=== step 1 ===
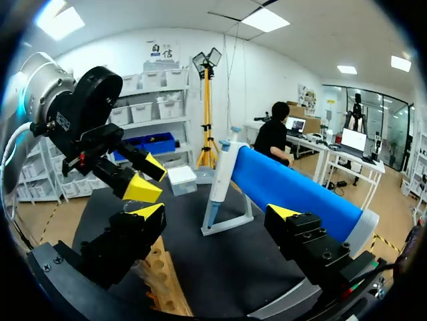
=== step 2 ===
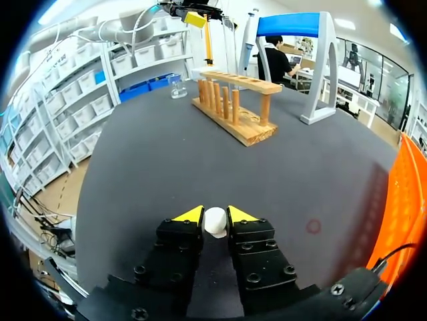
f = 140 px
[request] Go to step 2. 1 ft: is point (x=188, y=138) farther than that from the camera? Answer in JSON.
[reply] {"result": false}
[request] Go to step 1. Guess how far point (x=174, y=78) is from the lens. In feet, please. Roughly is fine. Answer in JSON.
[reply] {"result_ft": 5}
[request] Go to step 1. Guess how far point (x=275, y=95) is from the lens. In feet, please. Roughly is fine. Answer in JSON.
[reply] {"result_ft": 10}
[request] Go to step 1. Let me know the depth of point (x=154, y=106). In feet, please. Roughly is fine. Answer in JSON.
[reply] {"result_ft": 6}
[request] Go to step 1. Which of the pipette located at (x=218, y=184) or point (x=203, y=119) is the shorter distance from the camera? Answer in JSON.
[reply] {"result": "pipette located at (x=218, y=184)"}
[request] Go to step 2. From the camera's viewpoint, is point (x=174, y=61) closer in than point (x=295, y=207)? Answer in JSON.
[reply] {"result": false}
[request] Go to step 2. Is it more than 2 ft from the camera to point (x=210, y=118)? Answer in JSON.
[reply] {"result": false}
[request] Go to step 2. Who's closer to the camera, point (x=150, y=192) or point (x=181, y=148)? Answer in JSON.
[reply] {"result": "point (x=150, y=192)"}
